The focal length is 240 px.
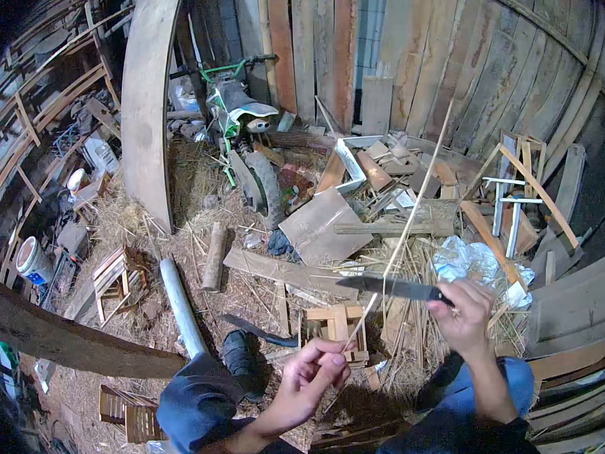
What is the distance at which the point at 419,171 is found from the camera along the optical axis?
1.194 meters

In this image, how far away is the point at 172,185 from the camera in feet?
3.877

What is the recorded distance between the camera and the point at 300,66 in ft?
3.721

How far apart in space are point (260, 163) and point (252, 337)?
68.7 cm

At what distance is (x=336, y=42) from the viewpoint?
3.096ft

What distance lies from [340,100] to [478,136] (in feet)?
2.946

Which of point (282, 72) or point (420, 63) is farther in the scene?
point (282, 72)

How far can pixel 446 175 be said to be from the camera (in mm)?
1141

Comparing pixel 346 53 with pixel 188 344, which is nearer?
pixel 188 344

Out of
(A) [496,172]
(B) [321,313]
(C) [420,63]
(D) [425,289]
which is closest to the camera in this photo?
(D) [425,289]

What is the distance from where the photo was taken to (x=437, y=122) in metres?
1.142

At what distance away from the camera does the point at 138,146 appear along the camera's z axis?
0.997 meters

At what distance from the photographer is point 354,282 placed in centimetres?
22.3

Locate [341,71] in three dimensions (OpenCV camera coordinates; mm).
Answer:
(197, -857, 1076)

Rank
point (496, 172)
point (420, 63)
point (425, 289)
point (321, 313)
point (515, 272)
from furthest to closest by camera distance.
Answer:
point (496, 172), point (420, 63), point (515, 272), point (321, 313), point (425, 289)

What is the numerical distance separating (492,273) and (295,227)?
95.6cm

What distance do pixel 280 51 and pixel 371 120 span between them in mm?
686

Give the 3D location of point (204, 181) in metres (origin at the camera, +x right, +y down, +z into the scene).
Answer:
(-0.574, -0.262, 1.275)

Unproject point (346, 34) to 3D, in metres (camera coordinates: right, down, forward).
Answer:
(0.199, -0.977, 0.880)

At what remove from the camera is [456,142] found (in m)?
1.190

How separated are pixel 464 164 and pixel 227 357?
1.615 meters

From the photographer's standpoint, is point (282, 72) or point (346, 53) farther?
point (282, 72)

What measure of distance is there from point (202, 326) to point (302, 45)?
4.767ft
